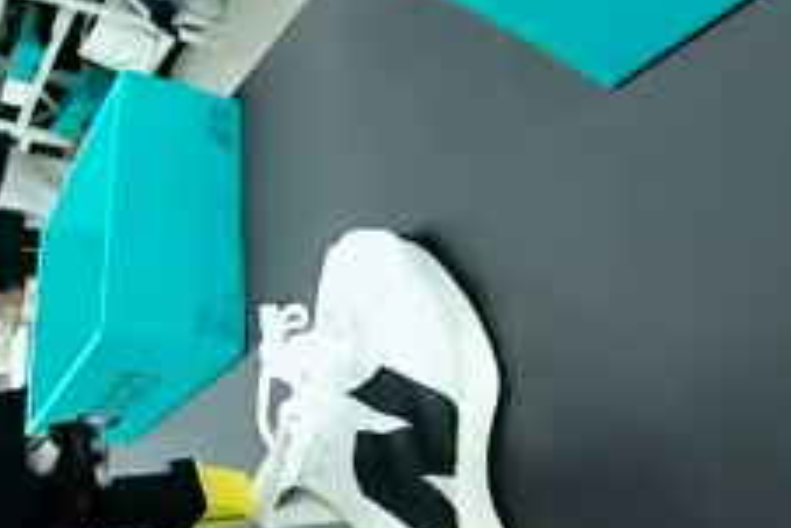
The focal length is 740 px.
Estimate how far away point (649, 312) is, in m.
0.34
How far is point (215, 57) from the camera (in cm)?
314.6
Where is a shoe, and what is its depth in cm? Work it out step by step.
Pixel: (372, 487)
Edge pixels: (252, 488), (485, 461)
Span in the image = sqrt((485 - 252)^2 + (488 - 461)^2) = 235 px
Actual span ≈ 12.5 cm
Distance = focal length * actual span / span in the image = 740 * 12.5 / 235 = 39.4 cm
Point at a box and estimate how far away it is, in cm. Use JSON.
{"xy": [138, 323], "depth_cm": 62.0}
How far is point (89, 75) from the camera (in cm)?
363.2
